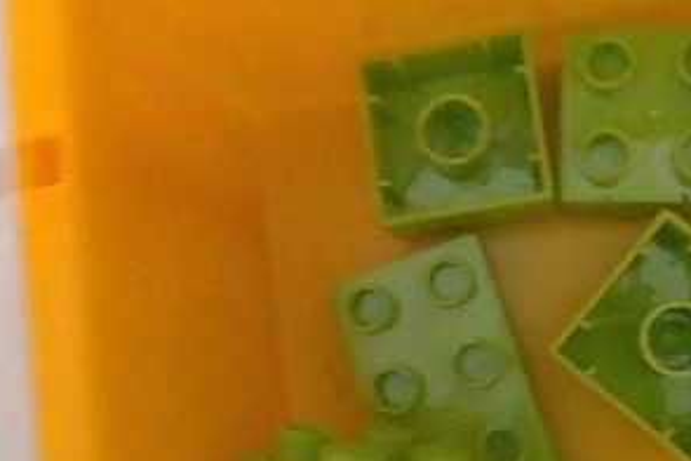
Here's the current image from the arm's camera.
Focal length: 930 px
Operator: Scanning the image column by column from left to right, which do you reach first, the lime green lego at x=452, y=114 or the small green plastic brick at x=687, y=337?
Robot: the lime green lego
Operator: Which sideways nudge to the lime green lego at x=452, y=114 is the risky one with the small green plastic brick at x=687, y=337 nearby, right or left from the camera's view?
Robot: right
